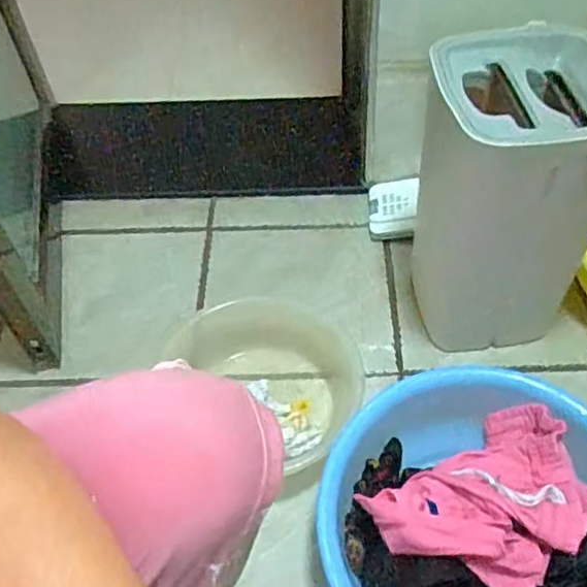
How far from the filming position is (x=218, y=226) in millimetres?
1095

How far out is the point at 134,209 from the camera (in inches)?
43.40

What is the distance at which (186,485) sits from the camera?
32.7 cm

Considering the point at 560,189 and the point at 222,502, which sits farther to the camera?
the point at 560,189

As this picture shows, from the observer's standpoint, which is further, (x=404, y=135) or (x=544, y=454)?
(x=404, y=135)

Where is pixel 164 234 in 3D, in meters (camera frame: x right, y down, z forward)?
(-0.214, -0.097, 1.094)

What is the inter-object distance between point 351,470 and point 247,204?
0.54 meters

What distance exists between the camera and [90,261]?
1.04m

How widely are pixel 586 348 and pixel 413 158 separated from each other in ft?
1.33

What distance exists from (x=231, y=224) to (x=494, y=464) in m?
0.58

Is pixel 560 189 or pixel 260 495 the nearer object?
pixel 260 495

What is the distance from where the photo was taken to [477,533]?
2.026 ft

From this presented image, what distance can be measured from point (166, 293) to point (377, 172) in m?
0.40

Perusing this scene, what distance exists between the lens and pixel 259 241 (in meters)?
1.09

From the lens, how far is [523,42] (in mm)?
727

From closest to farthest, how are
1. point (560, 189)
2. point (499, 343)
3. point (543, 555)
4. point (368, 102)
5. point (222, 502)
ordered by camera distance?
point (222, 502) → point (543, 555) → point (560, 189) → point (499, 343) → point (368, 102)

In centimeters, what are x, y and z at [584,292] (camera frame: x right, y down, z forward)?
(40.9, -0.1, 88.3)

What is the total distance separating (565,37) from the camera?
0.72 m

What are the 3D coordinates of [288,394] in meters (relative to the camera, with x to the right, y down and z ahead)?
(-0.007, 0.139, 0.881)

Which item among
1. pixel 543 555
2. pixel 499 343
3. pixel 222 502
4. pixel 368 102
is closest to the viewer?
pixel 222 502

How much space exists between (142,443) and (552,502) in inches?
19.24

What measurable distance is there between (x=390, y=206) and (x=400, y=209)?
23 millimetres

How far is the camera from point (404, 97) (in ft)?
3.24
